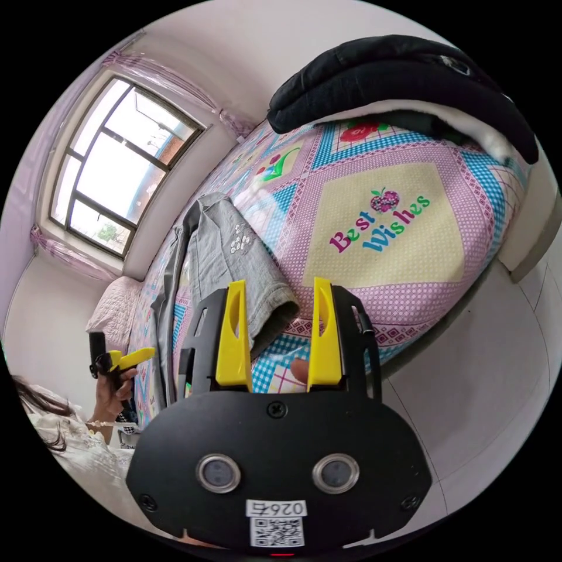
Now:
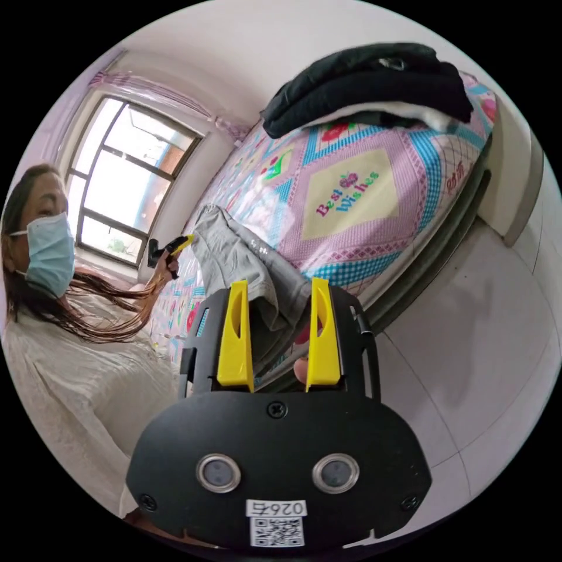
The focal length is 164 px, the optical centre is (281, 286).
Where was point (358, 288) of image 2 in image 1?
hidden
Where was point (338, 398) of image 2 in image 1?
on the gripper
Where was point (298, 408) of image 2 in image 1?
on the gripper
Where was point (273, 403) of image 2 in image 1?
on the gripper
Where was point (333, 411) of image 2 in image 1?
on the gripper
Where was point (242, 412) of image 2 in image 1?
on the gripper
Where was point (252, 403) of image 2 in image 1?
on the gripper
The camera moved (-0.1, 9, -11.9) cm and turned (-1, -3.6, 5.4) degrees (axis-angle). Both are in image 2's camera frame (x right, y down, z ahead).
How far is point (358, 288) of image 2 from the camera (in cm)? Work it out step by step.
Match in image 1: hidden, so can't triangulate
Depth: about 29.6 cm
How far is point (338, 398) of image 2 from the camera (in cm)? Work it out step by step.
Match in image 1: it moves with the camera, so can't triangulate
Depth: about 4.8 cm
